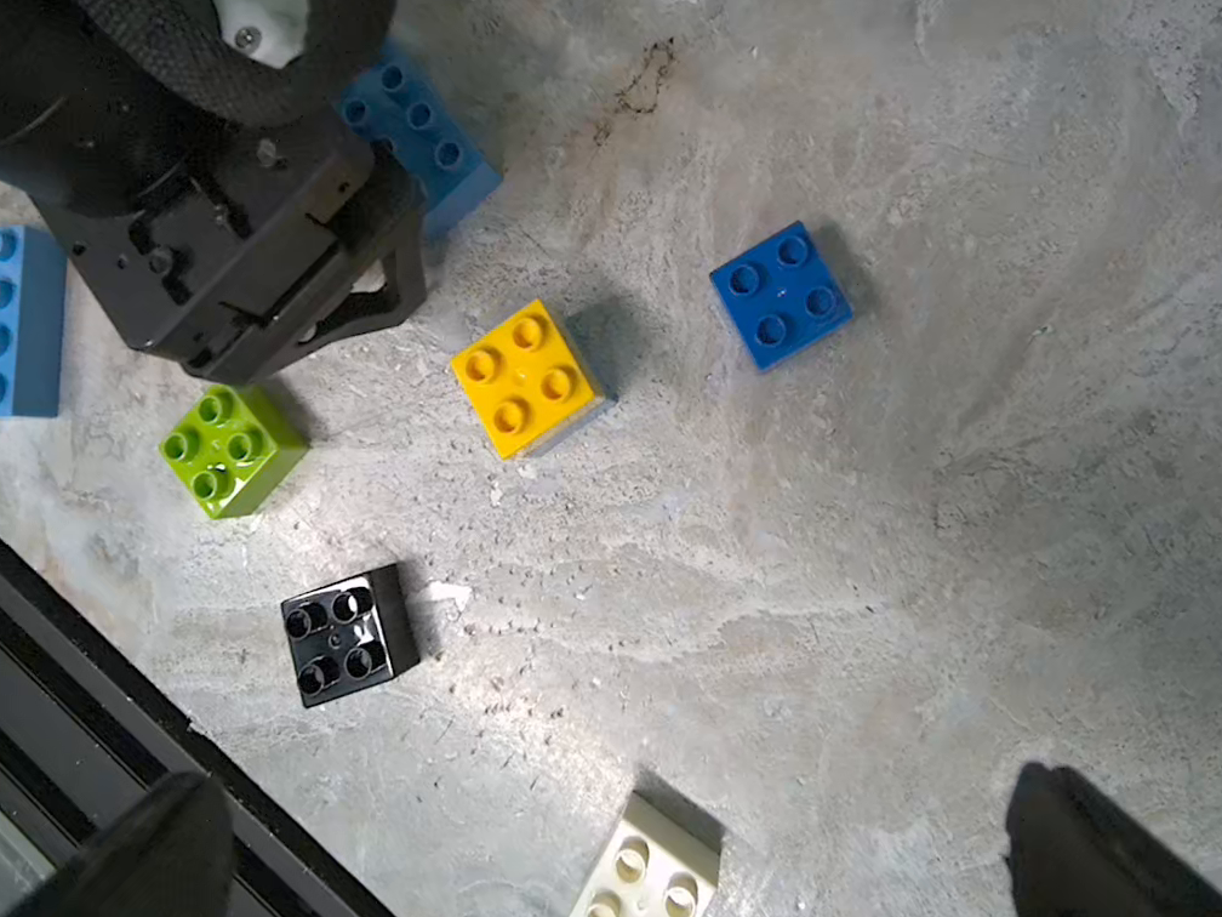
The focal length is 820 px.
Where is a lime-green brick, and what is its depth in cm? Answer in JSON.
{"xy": [232, 449], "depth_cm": 26.1}
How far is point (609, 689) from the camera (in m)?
0.256
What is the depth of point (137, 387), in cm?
28.9
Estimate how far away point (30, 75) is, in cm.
15.8
